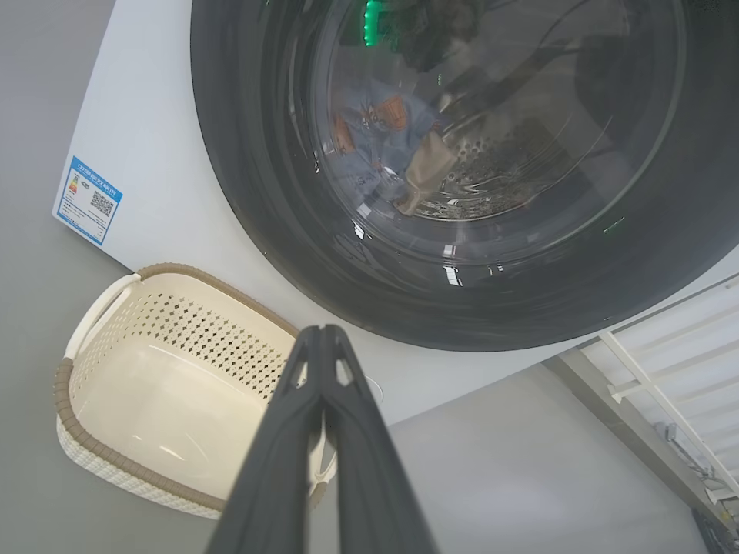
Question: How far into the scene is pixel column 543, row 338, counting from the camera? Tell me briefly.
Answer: Roughly 391 mm from the viewpoint.

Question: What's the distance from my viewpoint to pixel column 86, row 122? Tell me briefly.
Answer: Roughly 352 mm.

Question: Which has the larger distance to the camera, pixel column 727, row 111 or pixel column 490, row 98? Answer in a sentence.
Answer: That's pixel column 490, row 98.

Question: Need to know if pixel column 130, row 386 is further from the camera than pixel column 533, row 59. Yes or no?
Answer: yes

